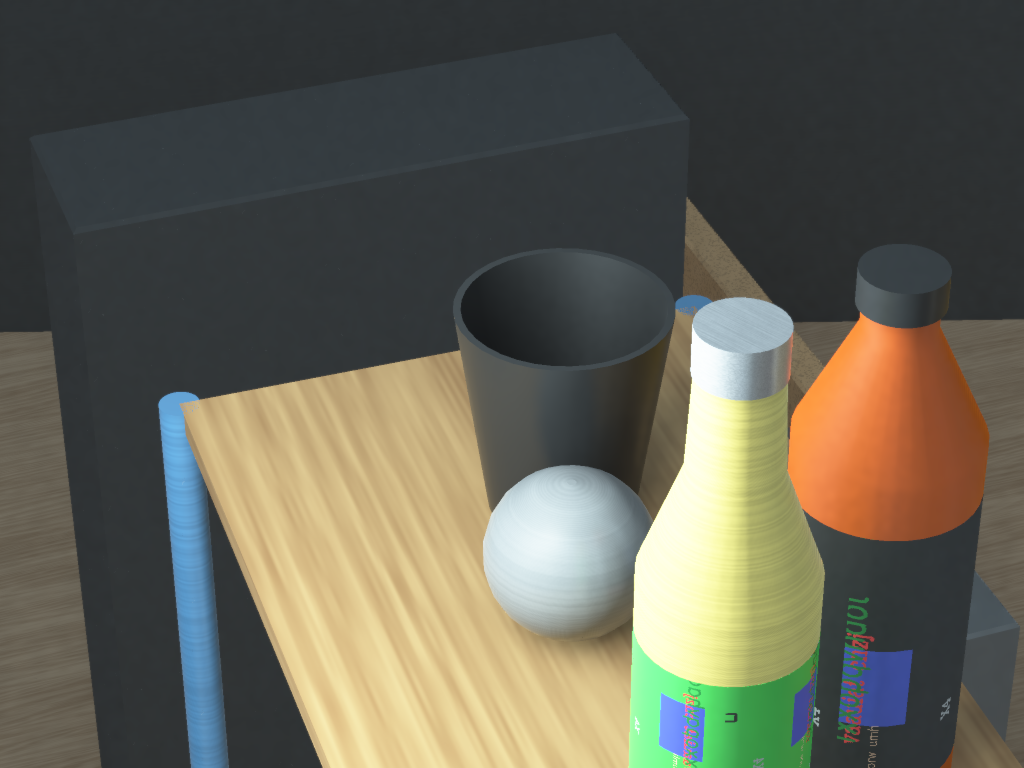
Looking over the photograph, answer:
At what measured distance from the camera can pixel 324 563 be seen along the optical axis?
111.8cm

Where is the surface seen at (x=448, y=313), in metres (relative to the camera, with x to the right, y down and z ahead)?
(-0.061, -0.067, 2.696)

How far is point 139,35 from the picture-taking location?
3.649m

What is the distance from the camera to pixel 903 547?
36.50 inches

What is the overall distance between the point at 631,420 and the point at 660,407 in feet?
0.365

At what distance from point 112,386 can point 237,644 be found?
0.354 meters

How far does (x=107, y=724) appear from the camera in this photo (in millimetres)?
2972

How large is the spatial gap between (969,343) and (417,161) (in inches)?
58.08

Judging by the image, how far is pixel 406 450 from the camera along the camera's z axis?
118.0cm

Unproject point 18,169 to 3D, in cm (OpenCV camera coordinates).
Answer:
(-65.7, -28.6, 376.0)

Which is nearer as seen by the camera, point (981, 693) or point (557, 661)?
point (557, 661)

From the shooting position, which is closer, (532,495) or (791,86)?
(532,495)

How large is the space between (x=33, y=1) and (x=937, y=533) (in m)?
2.845

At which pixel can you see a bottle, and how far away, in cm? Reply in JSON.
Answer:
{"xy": [729, 568], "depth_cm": 86.4}

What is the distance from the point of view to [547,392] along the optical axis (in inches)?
42.22

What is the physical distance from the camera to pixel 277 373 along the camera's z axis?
266.4 cm

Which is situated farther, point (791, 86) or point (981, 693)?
point (791, 86)

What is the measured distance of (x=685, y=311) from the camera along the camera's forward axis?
1266mm
